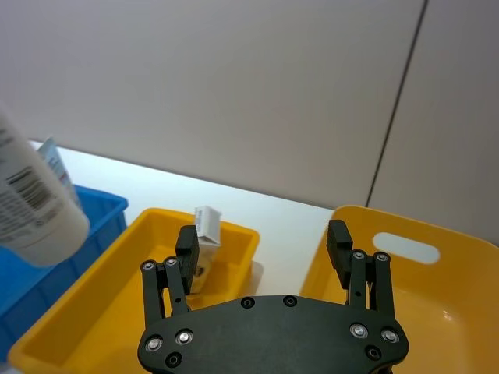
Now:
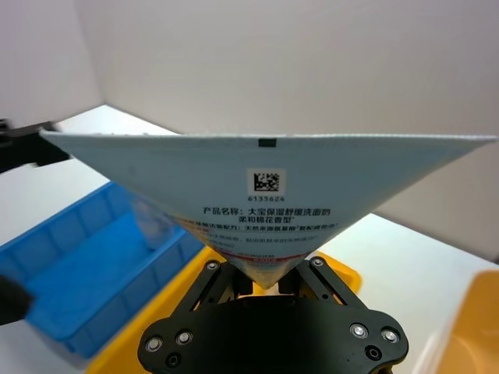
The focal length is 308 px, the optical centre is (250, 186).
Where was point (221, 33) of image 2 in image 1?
[118, 48]
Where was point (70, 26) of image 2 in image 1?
out of view
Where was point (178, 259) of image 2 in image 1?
[96, 250]
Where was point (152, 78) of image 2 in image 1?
[50, 95]
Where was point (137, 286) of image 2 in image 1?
[56, 277]
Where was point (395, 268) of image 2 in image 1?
[290, 232]
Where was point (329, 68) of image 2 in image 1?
[216, 75]
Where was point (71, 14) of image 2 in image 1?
out of view
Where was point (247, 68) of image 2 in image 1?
[146, 79]
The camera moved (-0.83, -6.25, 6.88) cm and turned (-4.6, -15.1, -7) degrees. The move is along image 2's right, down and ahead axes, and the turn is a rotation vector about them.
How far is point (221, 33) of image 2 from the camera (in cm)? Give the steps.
In image 1: (118, 48)
Lens distortion: small
Without the rotation = (118, 48) rotated by (4.6, 15.1, 7) degrees = (221, 18)
Shift in y = 18 − 33 = -15 px
Pixels from centre = 18 − 186 = -168 px
Depth = (focal length × move down − pixels from centre × move ahead) / shift = (308 × (-6.25) − (-168) × 6.88) / (-15) = (-1925 − (-1155.84)) / (-15) = -769.16 / (-15) = 51.3 cm
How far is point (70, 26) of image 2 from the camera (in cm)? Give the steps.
In image 1: out of view, so can't triangulate
Depth ≈ 71.7 cm
